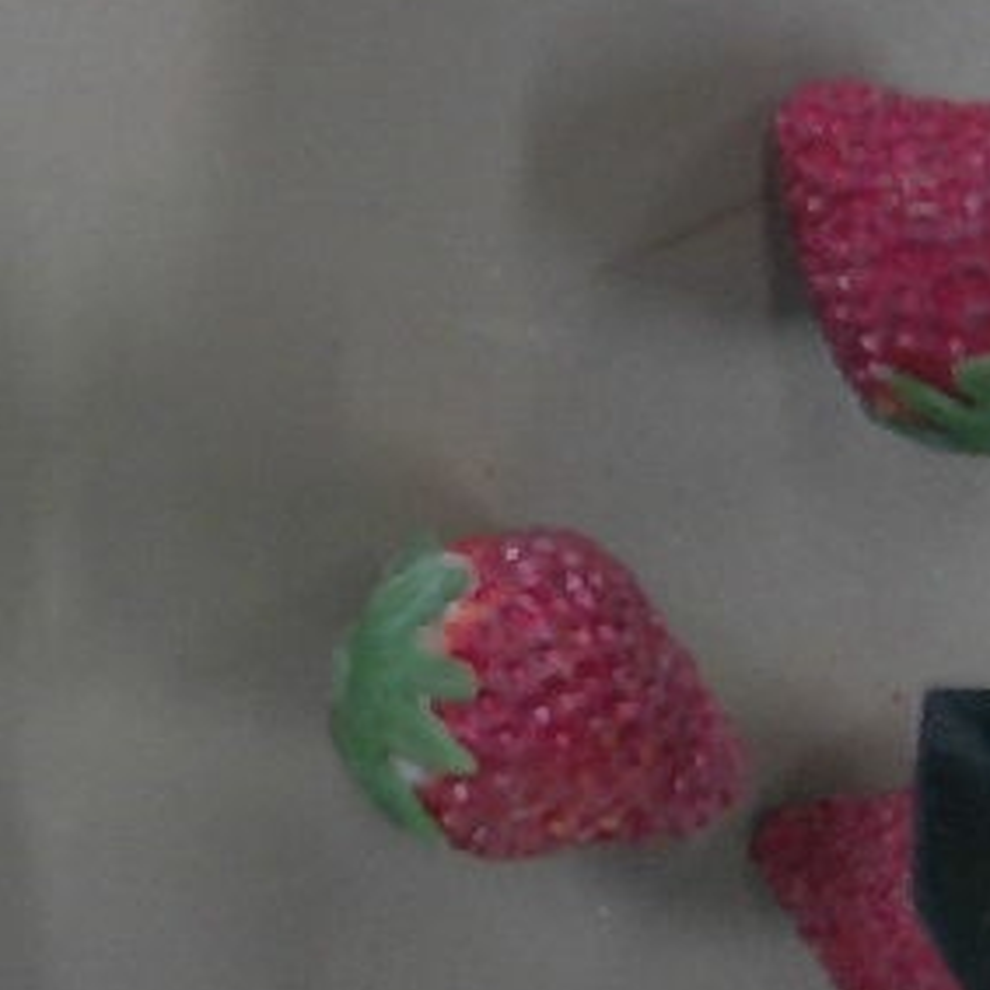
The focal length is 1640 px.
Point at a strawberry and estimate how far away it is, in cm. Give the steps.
Position in the image: (522, 711)
Edge pixels: (332, 717), (697, 671)
Apparent span = √((697 − 332)² + (717 − 671)²) = 368 px
Real span ≈ 3.5 cm
Distance = focal length × real span / apparent span = 1640 × 3.5 / 368 = 15.6 cm
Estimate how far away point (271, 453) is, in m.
0.16
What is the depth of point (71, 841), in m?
0.17
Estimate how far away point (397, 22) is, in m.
0.15
